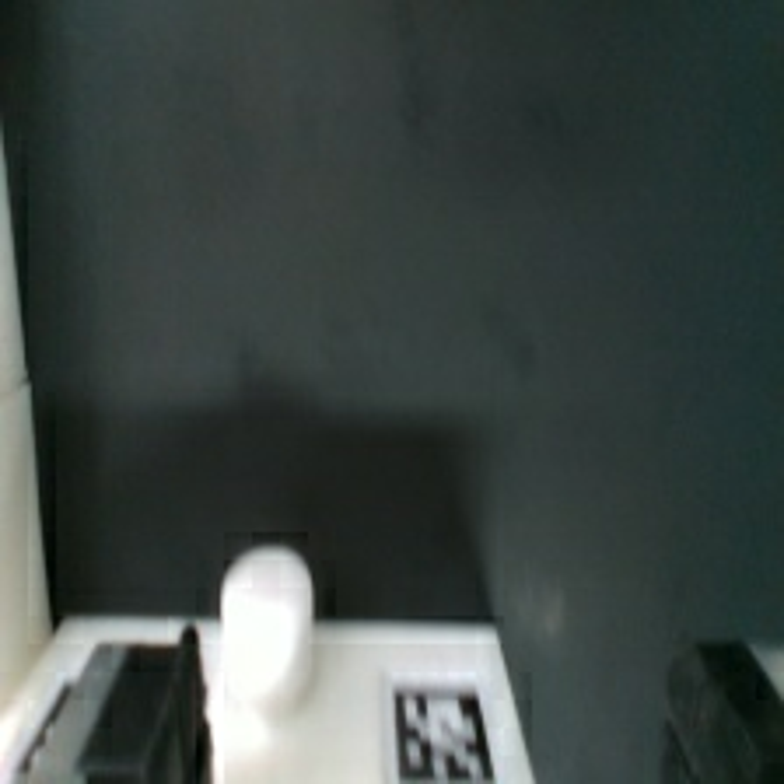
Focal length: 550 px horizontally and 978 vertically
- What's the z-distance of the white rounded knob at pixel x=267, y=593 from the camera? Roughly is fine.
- around 12 centimeters
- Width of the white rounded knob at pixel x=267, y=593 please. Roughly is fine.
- around 2 centimeters
